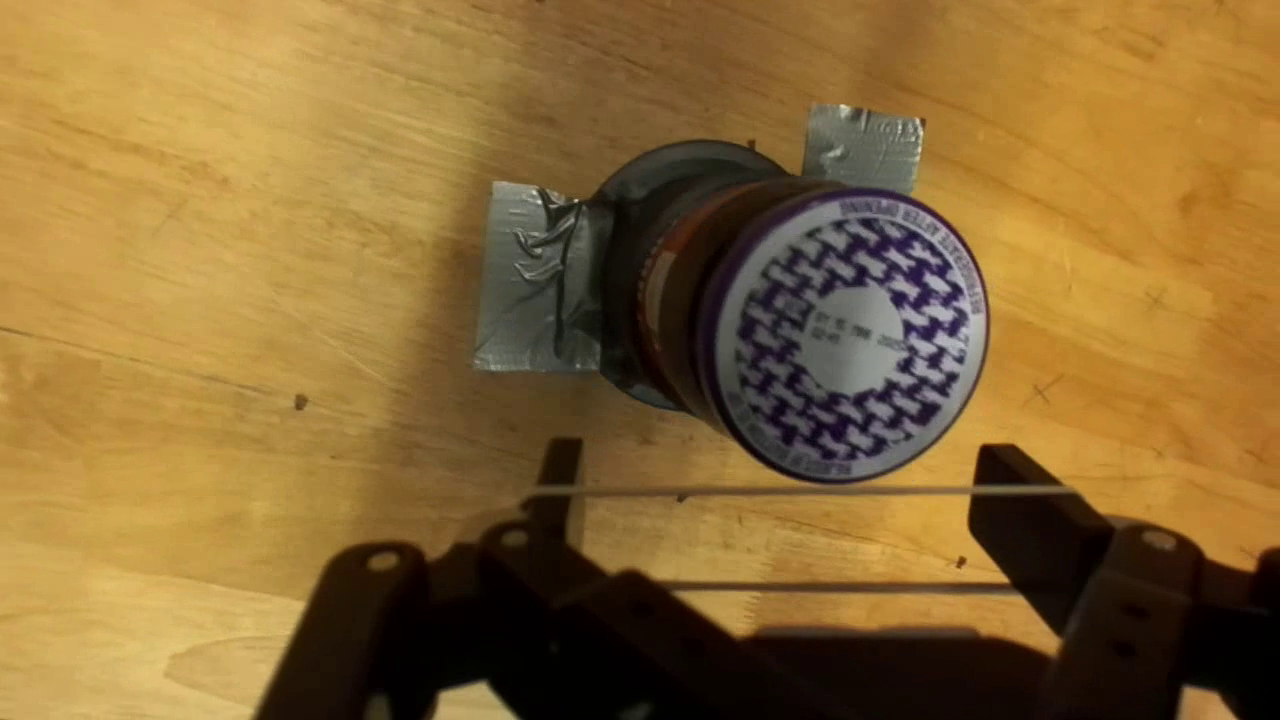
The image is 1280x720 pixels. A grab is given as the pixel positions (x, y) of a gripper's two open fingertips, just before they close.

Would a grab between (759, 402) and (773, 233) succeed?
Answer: No

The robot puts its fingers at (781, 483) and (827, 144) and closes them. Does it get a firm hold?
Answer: Yes

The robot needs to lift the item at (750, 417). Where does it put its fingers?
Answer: [[727, 474], [865, 154]]

